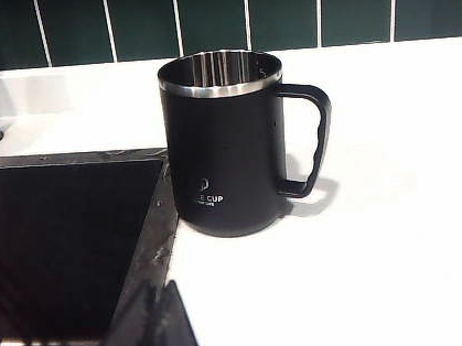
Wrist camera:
If the mug stays put, does the gripper need to shift left to align with it? Nope
Would the small white logo be too far away for the gripper fingertips to reach if they can move at most 40 cm in a straight line? Nope
